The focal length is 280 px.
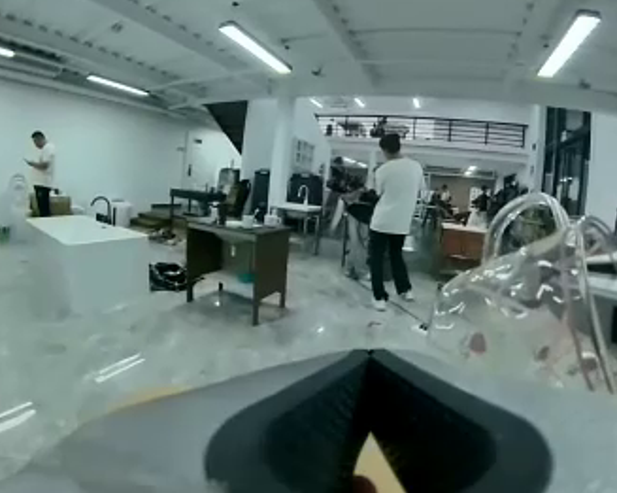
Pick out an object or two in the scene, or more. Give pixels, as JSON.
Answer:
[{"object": "clear glass", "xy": [542, 303]}]

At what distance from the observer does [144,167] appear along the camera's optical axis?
521.3 centimetres

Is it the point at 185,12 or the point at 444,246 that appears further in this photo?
the point at 444,246

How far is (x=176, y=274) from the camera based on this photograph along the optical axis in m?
2.776

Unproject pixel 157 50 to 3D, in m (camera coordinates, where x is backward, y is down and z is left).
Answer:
(-3.182, -2.535, 2.150)

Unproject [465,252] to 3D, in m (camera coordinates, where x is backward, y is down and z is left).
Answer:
(-3.137, 0.109, -1.883)

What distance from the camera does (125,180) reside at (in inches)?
196.11

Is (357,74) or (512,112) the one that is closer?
(357,74)

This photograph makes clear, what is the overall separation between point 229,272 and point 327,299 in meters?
0.942

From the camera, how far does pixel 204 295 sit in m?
2.636

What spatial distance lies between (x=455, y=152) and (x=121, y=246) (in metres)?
5.075

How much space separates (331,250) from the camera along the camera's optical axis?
4.601 m

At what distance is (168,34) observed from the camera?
8.213 feet

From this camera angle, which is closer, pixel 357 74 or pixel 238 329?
pixel 238 329

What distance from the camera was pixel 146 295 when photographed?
2470mm

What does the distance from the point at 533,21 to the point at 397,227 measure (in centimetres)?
212.3

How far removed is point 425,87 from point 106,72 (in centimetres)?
471.1

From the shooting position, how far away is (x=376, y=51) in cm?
271.3
